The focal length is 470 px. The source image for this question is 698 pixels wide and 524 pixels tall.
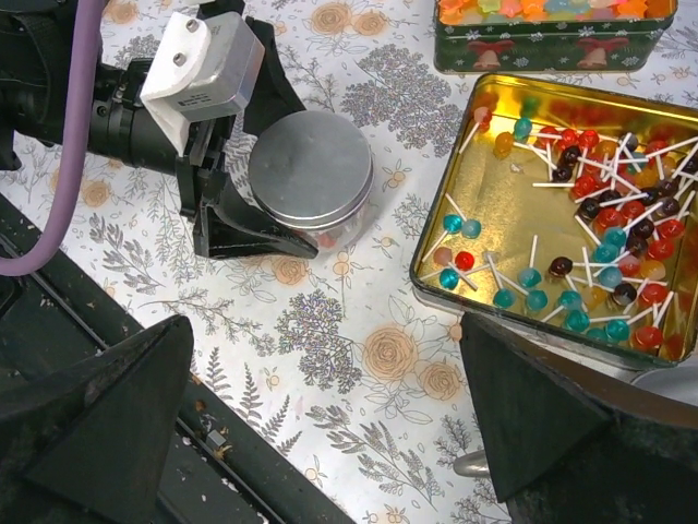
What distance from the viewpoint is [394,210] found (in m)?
0.389

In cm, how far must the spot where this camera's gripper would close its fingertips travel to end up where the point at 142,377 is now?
5.8

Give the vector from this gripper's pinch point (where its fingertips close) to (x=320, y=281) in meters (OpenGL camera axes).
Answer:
(-0.016, 0.005, -0.232)

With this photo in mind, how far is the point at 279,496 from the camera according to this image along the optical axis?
347 millimetres

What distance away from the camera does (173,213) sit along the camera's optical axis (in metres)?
0.423

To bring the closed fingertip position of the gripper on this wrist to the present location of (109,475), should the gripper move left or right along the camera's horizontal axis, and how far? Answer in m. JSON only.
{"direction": "left", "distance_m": 0.041}

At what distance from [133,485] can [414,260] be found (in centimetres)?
24.1

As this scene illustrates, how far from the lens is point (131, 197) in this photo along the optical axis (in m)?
0.435

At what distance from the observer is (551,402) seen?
90 millimetres

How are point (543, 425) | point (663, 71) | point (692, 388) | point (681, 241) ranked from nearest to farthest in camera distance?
point (543, 425) → point (692, 388) → point (681, 241) → point (663, 71)

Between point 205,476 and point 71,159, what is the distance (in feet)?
0.863

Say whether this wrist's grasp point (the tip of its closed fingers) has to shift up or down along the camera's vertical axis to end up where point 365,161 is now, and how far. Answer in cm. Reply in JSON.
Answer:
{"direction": "up", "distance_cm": 8.6}

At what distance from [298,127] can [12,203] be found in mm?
335

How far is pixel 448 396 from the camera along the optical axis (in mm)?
339

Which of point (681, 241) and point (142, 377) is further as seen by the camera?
point (681, 241)

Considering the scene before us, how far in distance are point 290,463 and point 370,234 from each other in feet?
0.609

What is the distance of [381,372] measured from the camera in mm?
352

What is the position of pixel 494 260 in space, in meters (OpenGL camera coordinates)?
(0.108, 0.001, -0.357)

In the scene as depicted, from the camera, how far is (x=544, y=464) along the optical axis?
92 mm

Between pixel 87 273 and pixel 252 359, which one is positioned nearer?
pixel 252 359

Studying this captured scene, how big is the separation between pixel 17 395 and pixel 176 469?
1.014 ft

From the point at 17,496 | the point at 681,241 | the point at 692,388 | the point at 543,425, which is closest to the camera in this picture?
the point at 17,496

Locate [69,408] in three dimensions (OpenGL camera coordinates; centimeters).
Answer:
(-4.8, -2.5, -7.9)

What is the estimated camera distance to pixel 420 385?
34.5cm

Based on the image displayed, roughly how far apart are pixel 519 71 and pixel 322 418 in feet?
1.074

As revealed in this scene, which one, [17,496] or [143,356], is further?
[143,356]

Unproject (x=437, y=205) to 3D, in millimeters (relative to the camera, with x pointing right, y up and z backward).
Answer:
(61, 39, -332)
